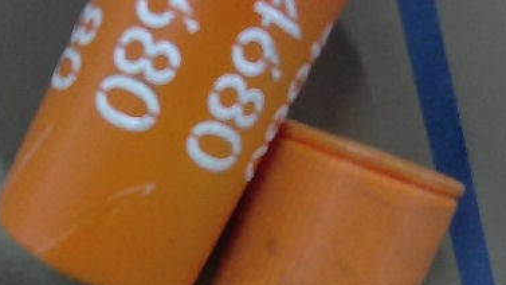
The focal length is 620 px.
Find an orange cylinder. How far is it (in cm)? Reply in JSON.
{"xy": [214, 7], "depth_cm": 10.9}
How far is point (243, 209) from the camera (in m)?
0.142
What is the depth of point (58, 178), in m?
0.117
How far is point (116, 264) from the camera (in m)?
0.119
